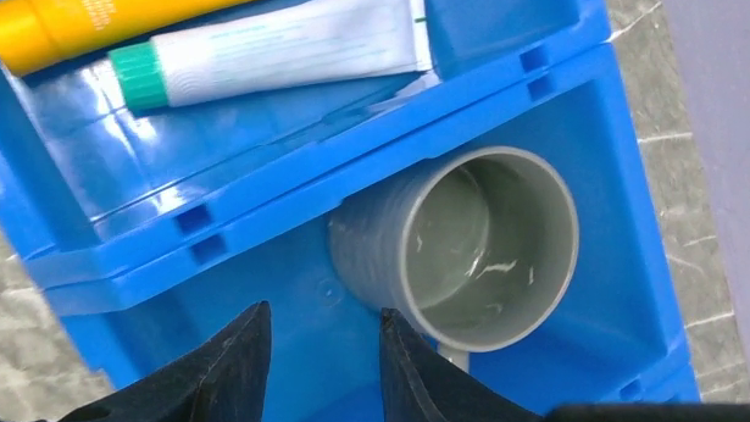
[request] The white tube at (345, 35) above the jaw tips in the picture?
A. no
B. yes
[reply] B.
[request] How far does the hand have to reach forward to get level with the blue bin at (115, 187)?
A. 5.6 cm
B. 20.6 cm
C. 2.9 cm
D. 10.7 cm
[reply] D.
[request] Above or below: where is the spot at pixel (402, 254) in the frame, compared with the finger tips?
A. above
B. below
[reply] A.
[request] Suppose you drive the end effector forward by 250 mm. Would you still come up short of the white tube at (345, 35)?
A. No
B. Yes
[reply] A.
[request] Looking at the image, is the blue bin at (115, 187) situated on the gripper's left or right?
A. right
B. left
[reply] B.
